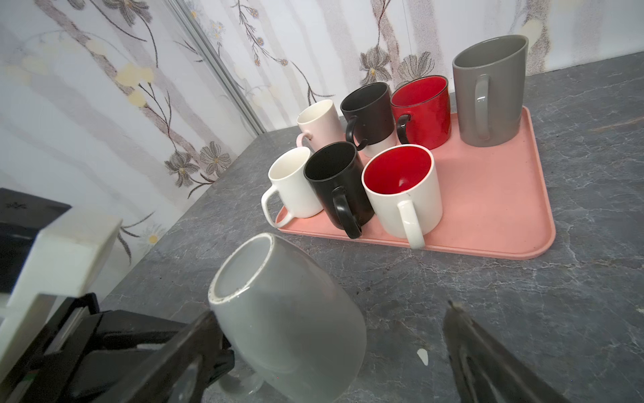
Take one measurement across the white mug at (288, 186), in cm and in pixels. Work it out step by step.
Real size ~ 10.7 cm
Opposite edges: (282, 155), (294, 217)
Size in pixels = sqrt((294 - 282)**2 + (217 - 155)**2) = 63 px
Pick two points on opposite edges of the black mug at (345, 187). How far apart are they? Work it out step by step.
Real size ~ 12.4 cm
Opposite edges: (322, 147), (365, 223)
Size in pixels = sqrt((365 - 322)**2 + (223 - 147)**2) = 87 px
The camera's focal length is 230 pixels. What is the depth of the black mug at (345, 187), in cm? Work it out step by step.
Distance = focal length * real size / size in pixels = 230 * 12.4 / 87 = 32.8 cm
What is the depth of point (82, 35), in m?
0.53
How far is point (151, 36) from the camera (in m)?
0.63
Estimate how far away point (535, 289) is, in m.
0.20
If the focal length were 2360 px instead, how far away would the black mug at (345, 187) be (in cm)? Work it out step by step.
Distance = focal length * real size / size in pixels = 2360 * 12.4 / 87 = 336.4 cm
